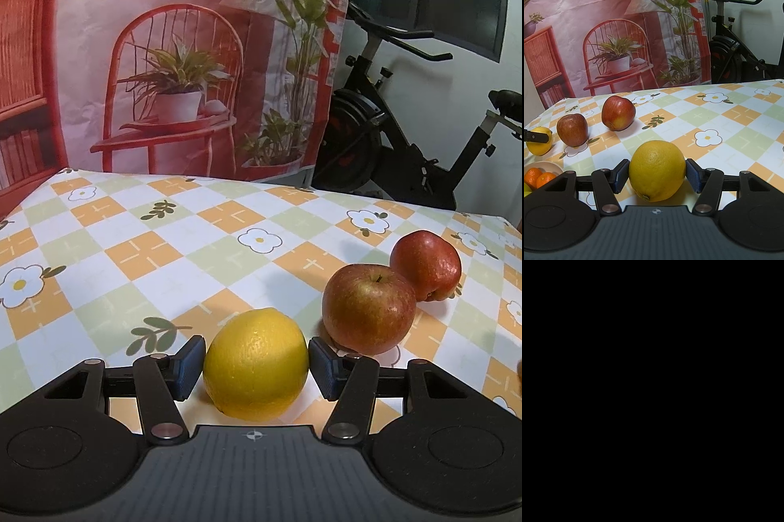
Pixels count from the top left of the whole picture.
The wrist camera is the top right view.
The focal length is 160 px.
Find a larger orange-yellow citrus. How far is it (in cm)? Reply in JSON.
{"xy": [657, 170], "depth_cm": 11.6}
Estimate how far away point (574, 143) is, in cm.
25.9
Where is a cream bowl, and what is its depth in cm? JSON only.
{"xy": [549, 166], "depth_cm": 19.9}
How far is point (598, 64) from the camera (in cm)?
84.1
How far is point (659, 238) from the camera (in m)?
0.041
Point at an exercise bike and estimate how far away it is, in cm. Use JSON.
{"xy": [727, 61], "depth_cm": 108.5}
